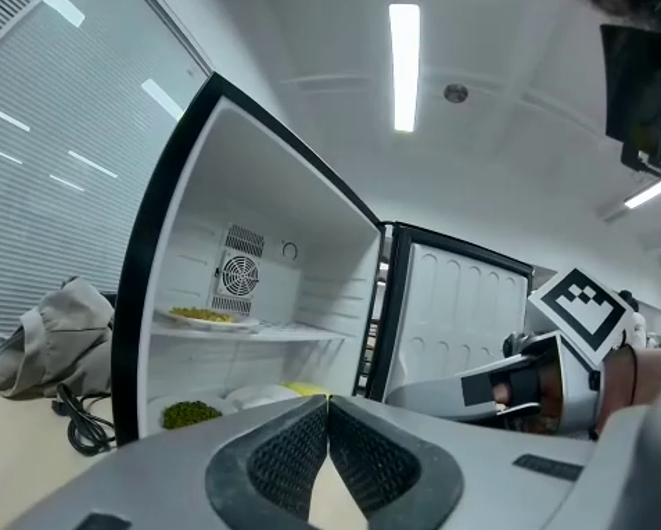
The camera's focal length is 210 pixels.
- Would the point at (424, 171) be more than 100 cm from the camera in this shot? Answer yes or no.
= yes
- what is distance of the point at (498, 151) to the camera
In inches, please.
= 91.8
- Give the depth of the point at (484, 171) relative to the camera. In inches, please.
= 100.0
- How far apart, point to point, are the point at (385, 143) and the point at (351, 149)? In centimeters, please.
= 53.9
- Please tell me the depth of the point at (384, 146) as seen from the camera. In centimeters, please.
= 291.9
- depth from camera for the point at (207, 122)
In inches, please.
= 6.4
